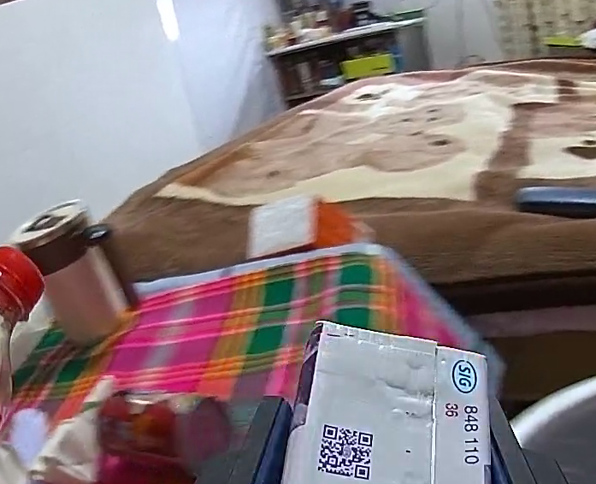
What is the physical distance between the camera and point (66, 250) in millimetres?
477

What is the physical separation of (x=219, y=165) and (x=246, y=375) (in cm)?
83.2

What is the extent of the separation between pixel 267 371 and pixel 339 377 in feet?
0.981

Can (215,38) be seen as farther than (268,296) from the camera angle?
Yes

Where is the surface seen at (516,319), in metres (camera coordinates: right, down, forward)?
(0.247, 0.086, 0.558)

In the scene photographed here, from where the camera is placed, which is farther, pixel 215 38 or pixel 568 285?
pixel 215 38

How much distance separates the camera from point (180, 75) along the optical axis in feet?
6.822

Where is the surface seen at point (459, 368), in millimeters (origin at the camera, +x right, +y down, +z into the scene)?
(32, 25, 100)

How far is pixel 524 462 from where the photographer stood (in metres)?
0.083

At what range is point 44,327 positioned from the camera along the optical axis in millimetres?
568

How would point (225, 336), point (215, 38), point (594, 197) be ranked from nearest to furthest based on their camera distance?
point (225, 336), point (594, 197), point (215, 38)

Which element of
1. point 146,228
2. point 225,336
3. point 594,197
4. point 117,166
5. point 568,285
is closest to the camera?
point 225,336

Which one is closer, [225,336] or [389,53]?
[225,336]

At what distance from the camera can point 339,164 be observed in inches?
41.09

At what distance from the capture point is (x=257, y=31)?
2.534 meters

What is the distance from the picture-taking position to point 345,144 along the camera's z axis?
3.827 ft

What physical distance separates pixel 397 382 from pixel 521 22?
2.655 metres

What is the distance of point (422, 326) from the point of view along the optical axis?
0.471m

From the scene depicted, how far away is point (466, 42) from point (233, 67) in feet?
3.882

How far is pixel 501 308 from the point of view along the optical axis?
1.843ft

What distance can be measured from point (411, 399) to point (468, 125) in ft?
3.600

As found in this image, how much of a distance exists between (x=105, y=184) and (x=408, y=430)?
5.995 feet

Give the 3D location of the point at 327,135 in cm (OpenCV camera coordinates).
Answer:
(7.0, -26.2, 128.2)
